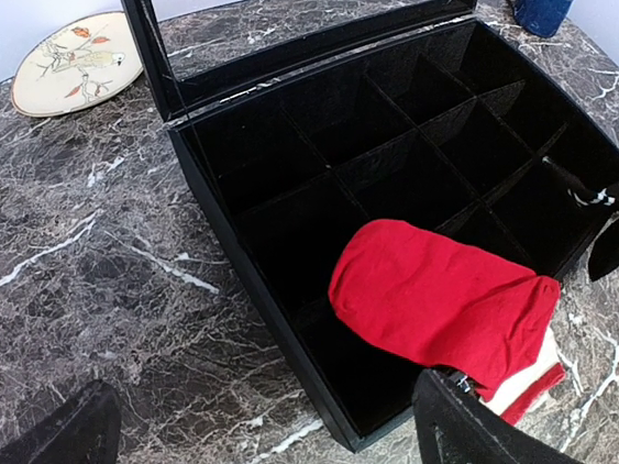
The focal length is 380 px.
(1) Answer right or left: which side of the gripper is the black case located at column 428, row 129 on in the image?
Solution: right
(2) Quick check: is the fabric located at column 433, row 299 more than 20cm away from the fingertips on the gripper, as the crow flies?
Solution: no
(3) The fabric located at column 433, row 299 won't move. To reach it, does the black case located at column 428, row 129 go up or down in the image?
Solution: down
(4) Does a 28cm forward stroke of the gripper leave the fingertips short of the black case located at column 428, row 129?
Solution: no
